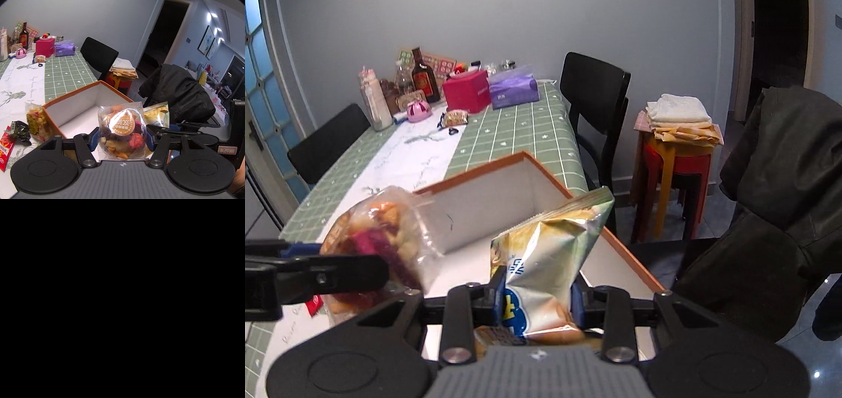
How far is it from the yellow snack packet at (x=37, y=122) over to the foil bag at (x=157, y=116)? A rough figure will do. about 11 in
The foil bag at (x=157, y=116) is how far from the camera? A rough figure will do. about 9 in
Along the viewing direction, how far away is the orange box at (x=72, y=93)? A rough figure will do. about 11 in
How far away from the viewer does the spot at pixel (x=189, y=108) sit? A rough figure will do. about 23 in
From where the camera sits, does the yellow snack packet at (x=37, y=122) lie nearer than the spot at pixel (x=193, y=61)? Answer yes or no. yes
By what amount is the spot at pixel (x=137, y=85) deeper than the spot at pixel (x=98, y=52)? A rough figure will do. about 58 in
Is the distance from the camera to the spot at pixel (x=201, y=74) smaller than the distance from the camera to the spot at pixel (x=76, y=77)? Answer yes or no. no
